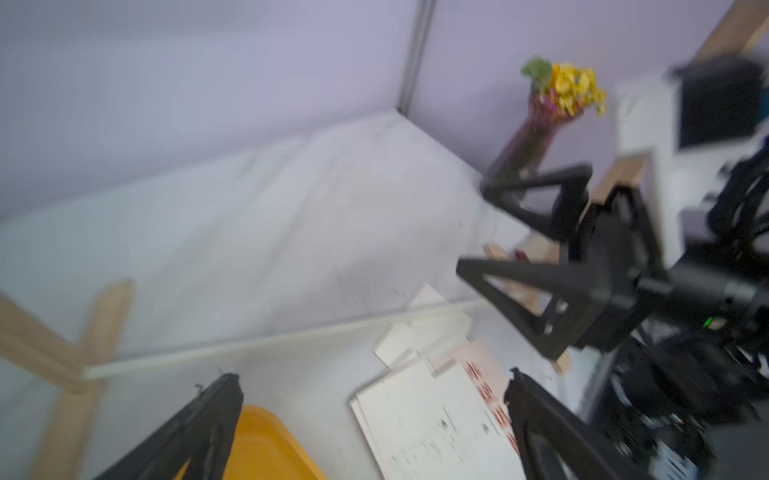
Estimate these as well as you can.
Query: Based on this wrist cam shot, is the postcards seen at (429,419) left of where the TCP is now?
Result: No
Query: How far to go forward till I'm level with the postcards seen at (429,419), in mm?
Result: Approx. 136 millimetres
